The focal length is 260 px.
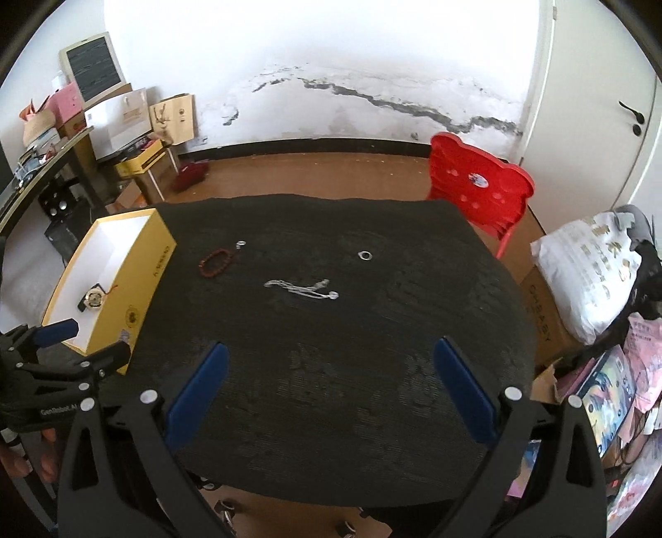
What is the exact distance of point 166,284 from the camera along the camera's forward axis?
1.392 ft

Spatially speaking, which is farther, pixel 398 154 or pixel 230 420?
pixel 398 154

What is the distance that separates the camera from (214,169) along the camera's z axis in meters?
1.55

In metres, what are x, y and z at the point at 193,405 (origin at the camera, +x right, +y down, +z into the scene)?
(-0.050, 0.049, 0.073)

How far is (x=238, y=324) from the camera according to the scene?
0.38 m

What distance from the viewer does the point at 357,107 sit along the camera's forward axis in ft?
4.34

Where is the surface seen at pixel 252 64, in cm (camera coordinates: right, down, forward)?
(-48.3, -123.6, 108.7)

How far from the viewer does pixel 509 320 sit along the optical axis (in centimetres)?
35.9

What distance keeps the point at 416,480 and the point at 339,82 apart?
1687 millimetres

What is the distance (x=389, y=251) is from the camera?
45.8cm

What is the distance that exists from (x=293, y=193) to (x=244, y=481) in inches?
51.00

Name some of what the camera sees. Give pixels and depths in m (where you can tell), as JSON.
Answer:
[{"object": "yellow box", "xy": [136, 285], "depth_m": 0.356}, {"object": "red bead bracelet", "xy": [216, 263]}]

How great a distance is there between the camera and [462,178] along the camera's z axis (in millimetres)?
626

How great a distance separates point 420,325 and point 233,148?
1748mm

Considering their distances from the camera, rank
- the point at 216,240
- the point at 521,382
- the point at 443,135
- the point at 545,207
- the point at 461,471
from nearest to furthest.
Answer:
1. the point at 461,471
2. the point at 521,382
3. the point at 216,240
4. the point at 443,135
5. the point at 545,207

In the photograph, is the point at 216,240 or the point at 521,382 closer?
the point at 521,382

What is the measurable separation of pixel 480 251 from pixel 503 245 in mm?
395

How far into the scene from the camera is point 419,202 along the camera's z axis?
1.805 ft
